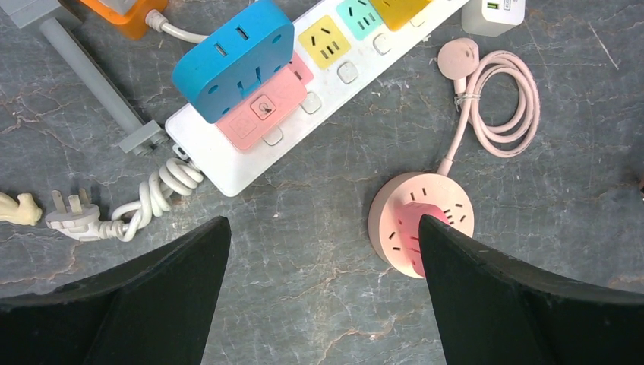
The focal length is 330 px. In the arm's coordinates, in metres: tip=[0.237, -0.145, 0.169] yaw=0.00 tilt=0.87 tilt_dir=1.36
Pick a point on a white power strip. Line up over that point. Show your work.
White power strip: at (231, 166)
Going straight down, the gripper lands at: (282, 198)
Offset right in the image ≈ -0.045 m
Offset up in the image ≈ 0.029 m
Image right, in the arm's axes = (cos(yaw), sin(yaw)) = (cos(0.00), sin(0.00)) = (1.000, 0.000)
Image up, in the arm's axes = (-sin(yaw), cos(yaw)) = (0.000, 1.000)
Move = offset right × image right + offset up × image up = -0.045 × (1.000, 0.000) + 0.029 × (0.000, 1.000) = (-0.045, 0.029) m
New position = tip + move = (0.237, -0.145) + (-0.045, 0.029) = (0.192, -0.116) m
Distance to move = √((-0.045)² + 0.029²) = 0.054 m
Lined up to begin with (within 0.02 m)? 0.054 ≥ 0.02, so no
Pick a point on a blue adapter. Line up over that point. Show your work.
Blue adapter: at (244, 52)
Going straight down, the gripper lands at: (282, 198)
Offset right in the image ≈ -0.033 m
Offset up in the image ≈ 0.079 m
Image right, in the arm's axes = (cos(yaw), sin(yaw)) = (cos(0.00), sin(0.00)) = (1.000, 0.000)
Image up, in the arm's axes = (-sin(yaw), cos(yaw)) = (0.000, 1.000)
Move = offset right × image right + offset up × image up = -0.033 × (1.000, 0.000) + 0.079 × (0.000, 1.000) = (-0.033, 0.079) m
New position = tip + move = (0.237, -0.145) + (-0.033, 0.079) = (0.204, -0.066) m
Distance to move = √((-0.033)² + 0.079²) = 0.086 m
Lined up to begin with (within 0.02 m)? 0.086 ≥ 0.02, so no
